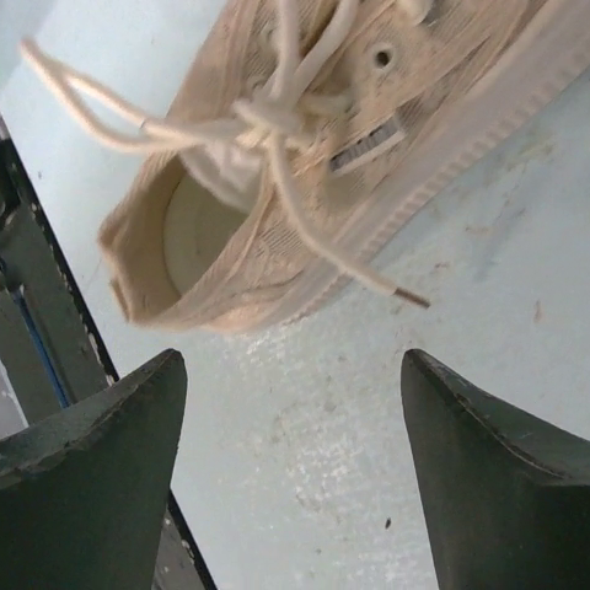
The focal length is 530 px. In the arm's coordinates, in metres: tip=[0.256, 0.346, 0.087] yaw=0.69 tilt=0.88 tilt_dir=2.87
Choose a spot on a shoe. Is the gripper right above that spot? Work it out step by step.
Shoe: pixel (348, 98)
Where the gripper would land: (405, 305)
Offset right in the picture ≈ 0.007 m (measured parallel to the ground, though from here the point appears left of the landing spot)
Offset up in the picture ≈ 0.072 m
Picture right, in the arm's axes = (cos(yaw), sin(yaw)) = (cos(0.69), sin(0.69)) = (0.771, 0.637)
Picture up, in the arm's axes = (-sin(yaw), cos(yaw)) = (-0.637, 0.771)
Move = offset right × picture right + offset up × picture up = 0.007 × (0.771, 0.637) + 0.072 × (-0.637, 0.771) = (-0.040, 0.060) m
Goal = tip + move = (0.256, 0.346) + (-0.040, 0.060) = (0.216, 0.406) m
Length of the move = √((-0.040)² + 0.060²) = 0.072 m
Lined up (within 0.02 m)? 0.072 ≥ 0.02, so no
